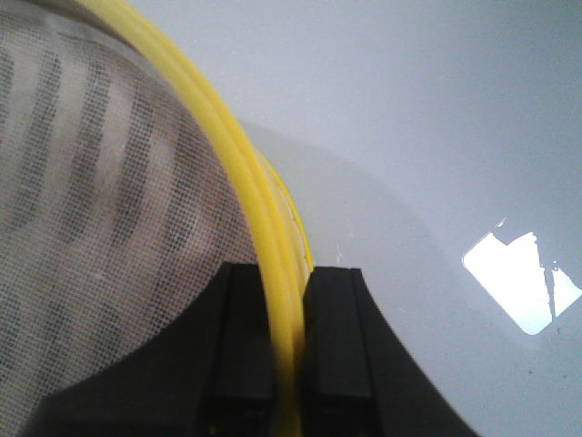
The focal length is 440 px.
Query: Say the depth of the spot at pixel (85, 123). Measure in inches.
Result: 5.8 in.
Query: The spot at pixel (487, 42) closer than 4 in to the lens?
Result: No.
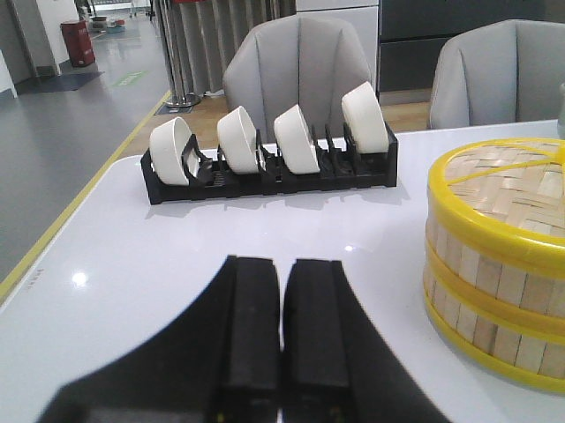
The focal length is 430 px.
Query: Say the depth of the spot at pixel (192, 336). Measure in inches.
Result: 3.2 in.
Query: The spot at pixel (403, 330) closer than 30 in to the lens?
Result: Yes.
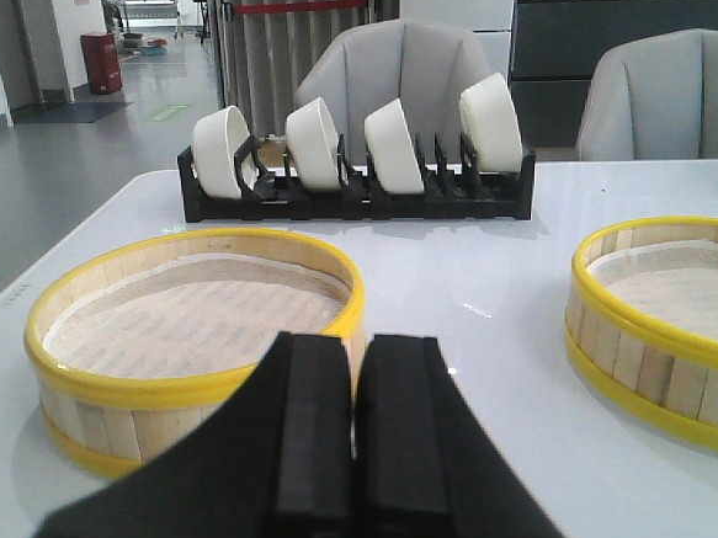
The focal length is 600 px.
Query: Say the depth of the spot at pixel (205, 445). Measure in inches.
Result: 3.1 in.
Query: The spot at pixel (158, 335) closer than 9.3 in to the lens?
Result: No.
